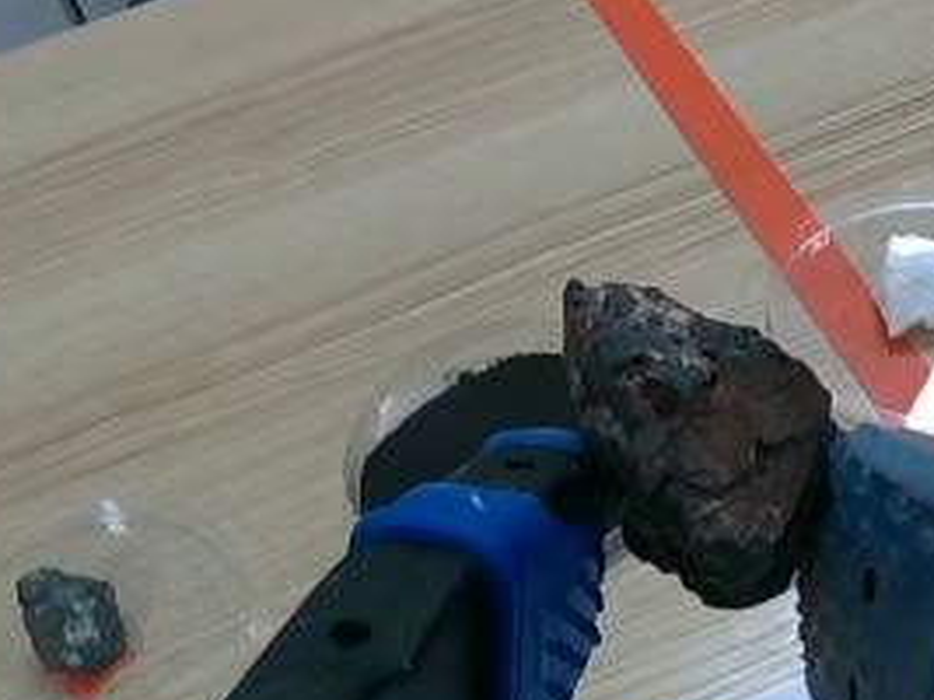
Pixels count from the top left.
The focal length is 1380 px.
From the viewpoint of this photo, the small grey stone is 34.6 centimetres away.
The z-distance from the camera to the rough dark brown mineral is 13.4 centimetres.
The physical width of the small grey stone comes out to 2.3 centimetres.
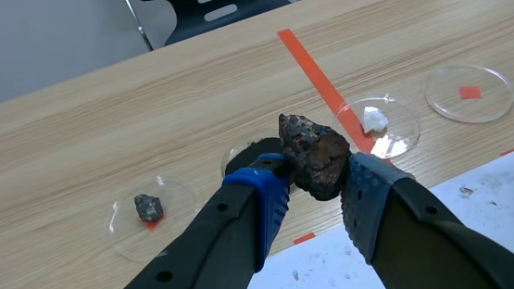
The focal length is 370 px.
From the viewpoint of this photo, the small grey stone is 34.7 centimetres away.
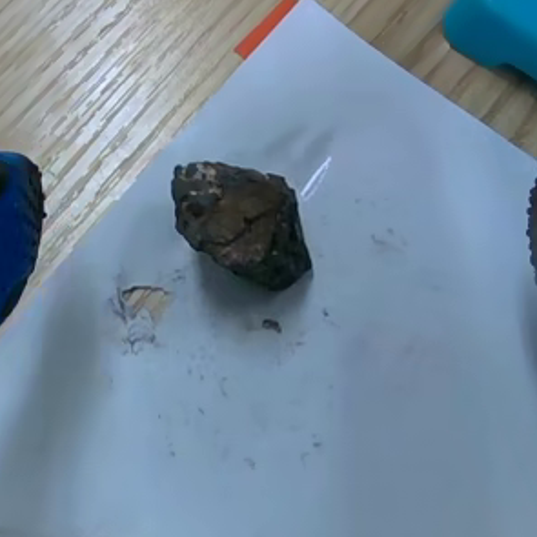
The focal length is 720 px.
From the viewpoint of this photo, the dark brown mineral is 11.9 centimetres away.
